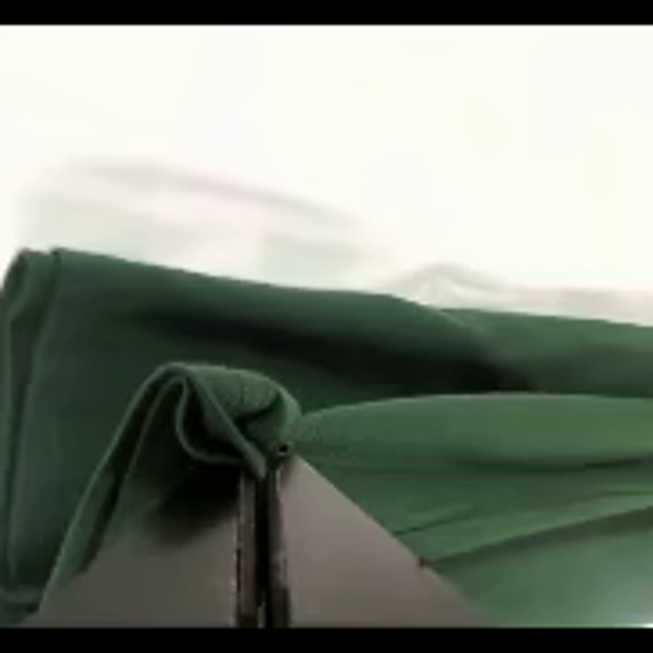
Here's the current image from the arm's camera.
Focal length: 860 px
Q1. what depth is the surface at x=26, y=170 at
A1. 21.8 cm.

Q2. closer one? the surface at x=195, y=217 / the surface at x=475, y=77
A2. The surface at x=195, y=217.

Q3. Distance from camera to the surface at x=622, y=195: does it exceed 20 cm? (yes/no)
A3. Yes.

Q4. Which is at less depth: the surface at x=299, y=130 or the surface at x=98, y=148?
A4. The surface at x=98, y=148.

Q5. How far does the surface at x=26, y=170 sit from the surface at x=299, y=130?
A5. 8.8 cm.

